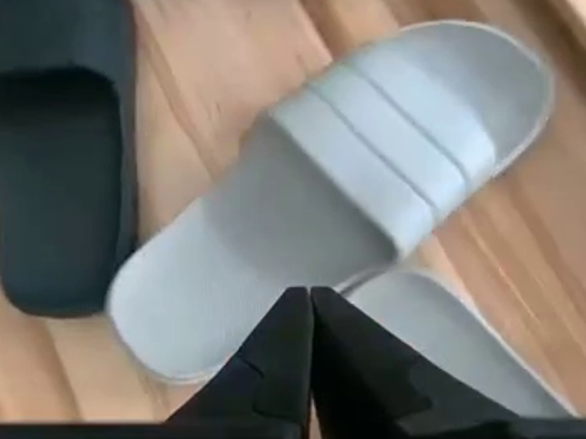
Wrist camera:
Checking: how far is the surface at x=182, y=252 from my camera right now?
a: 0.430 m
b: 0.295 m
b

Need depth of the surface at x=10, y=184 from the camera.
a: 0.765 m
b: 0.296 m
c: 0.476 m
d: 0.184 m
b

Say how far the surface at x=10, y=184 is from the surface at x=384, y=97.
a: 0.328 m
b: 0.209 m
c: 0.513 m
b

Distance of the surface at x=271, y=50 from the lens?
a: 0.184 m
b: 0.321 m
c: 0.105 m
b

